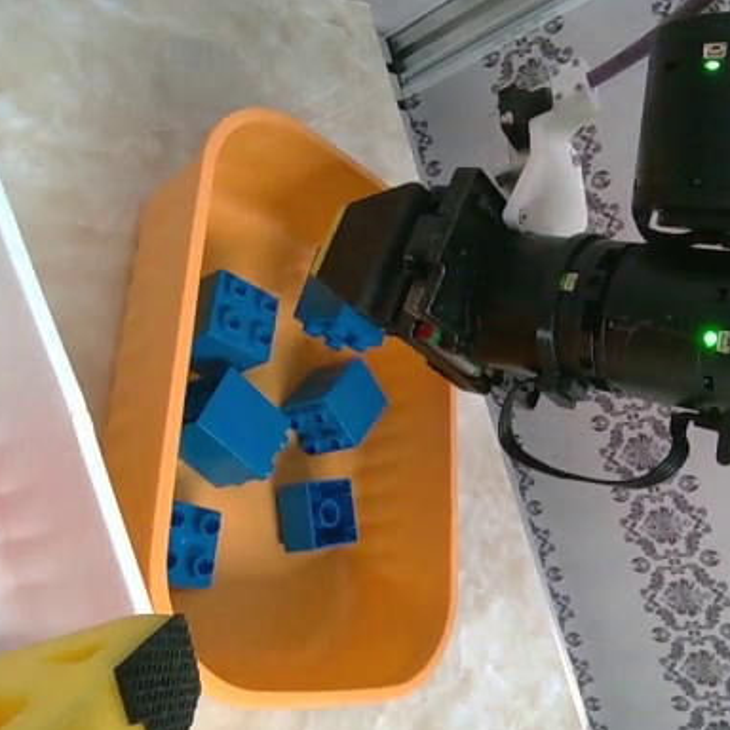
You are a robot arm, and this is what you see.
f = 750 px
The orange container located at (345, 624) is how far from the blue lego located at (335, 405) in centimeters? Use a full sentence.
The distance of the blue lego located at (335, 405) from the orange container located at (345, 624) is about 10.8 centimetres.
Find the true width of the blue lego located at (335, 405). In centimeters, please. Use a full sentence.
A gripper closing on the blue lego located at (335, 405) needs an opening of about 4.7 centimetres.
